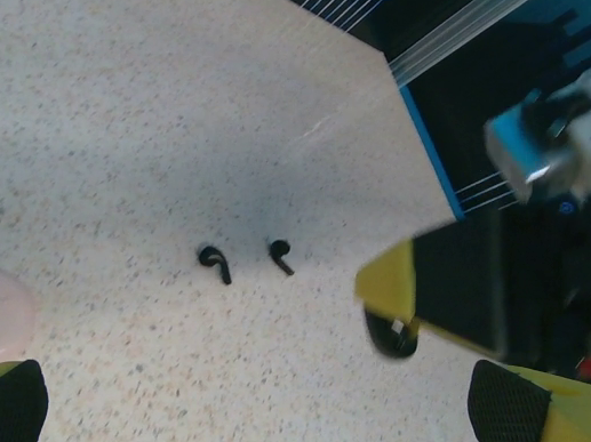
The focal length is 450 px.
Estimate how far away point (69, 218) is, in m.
0.27
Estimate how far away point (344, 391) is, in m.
0.37
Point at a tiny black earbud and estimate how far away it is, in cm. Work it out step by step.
Location: (209, 256)
Edges: (202, 250), (230, 274)
Size in the image = √((230 − 202)² + (274 − 250)²) = 37 px
Physical size ≈ 2.7 cm
Distance = focal length × physical size ÷ size in the image = 450 × 2.7 ÷ 37 = 32.8 cm
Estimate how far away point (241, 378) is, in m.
0.30
